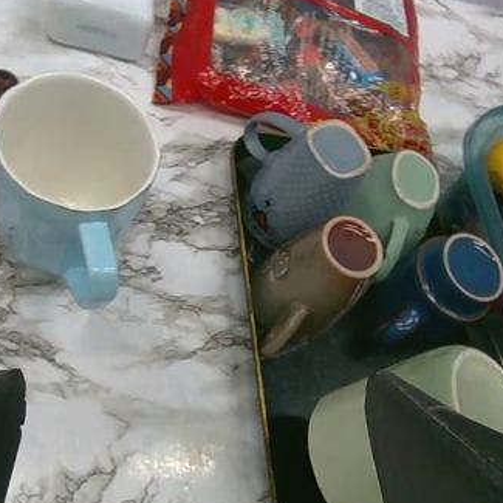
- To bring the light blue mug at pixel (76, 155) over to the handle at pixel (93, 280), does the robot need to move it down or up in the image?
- Down.
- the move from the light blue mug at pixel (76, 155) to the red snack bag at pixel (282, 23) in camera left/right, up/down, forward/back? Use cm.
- 12.9 cm right, 14.6 cm up, 15.3 cm forward.
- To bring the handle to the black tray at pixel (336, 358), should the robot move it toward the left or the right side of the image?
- Right.
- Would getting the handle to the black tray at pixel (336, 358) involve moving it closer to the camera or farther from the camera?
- Farther.
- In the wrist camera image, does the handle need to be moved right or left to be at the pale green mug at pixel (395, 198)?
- Right.
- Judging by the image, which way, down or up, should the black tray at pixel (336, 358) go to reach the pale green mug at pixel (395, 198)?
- Up.
